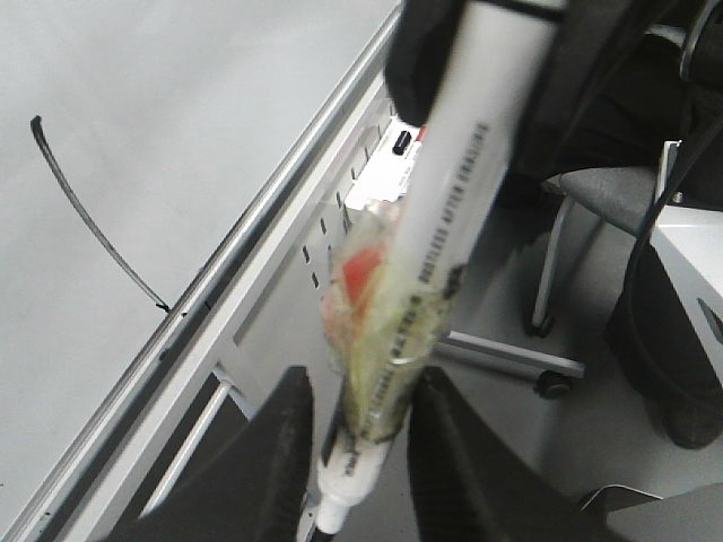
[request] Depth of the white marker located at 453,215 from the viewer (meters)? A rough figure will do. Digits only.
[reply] 0.09
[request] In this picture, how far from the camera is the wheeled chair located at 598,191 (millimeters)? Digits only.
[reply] 923
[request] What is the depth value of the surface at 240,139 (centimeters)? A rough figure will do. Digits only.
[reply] 42
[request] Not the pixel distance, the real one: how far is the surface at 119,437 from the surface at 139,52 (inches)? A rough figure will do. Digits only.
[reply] 9
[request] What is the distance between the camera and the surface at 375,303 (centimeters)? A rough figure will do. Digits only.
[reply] 10
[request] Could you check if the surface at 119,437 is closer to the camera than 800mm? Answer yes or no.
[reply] Yes
